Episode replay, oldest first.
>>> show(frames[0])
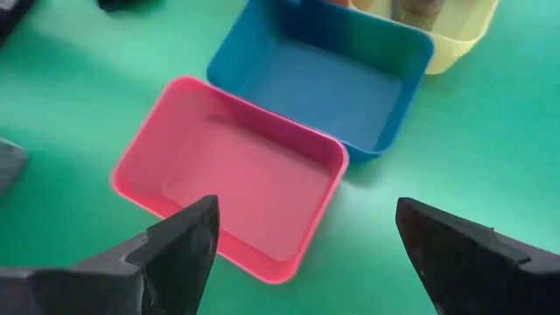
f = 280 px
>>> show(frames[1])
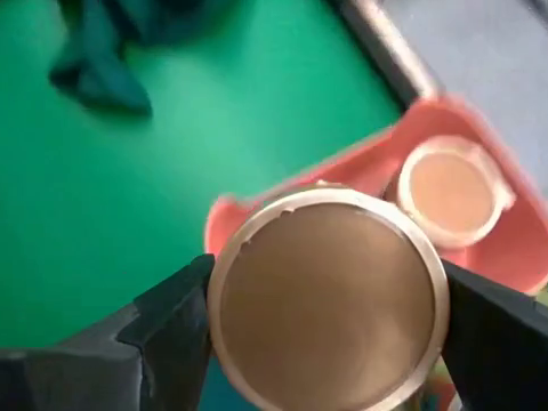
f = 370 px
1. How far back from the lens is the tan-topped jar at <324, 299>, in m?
0.084 m
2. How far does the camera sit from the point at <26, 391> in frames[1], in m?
0.037 m
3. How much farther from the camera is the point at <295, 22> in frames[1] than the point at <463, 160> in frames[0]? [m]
0.088 m
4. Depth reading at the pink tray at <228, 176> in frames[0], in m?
0.306 m
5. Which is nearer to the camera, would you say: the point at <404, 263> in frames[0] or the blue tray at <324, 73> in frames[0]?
The point at <404, 263> in frames[0]
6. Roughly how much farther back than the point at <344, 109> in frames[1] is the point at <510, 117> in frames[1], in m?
0.962 m
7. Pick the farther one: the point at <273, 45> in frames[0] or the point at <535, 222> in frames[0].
The point at <273, 45> in frames[0]
